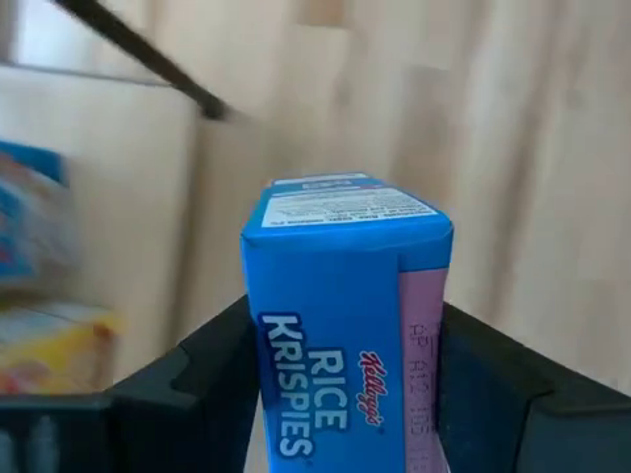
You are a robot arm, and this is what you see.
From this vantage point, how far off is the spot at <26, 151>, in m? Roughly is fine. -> Depth: 0.24 m.
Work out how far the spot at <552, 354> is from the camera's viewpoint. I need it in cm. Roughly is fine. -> The spot at <552, 354> sits about 27 cm away.
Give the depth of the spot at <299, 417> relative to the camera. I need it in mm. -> The spot at <299, 417> sits about 86 mm away.
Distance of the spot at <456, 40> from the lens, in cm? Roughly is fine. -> Its depth is about 27 cm.
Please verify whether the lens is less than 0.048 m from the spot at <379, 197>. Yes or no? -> No
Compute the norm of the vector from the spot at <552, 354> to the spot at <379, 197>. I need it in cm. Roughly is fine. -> Roughly 23 cm in a straight line.
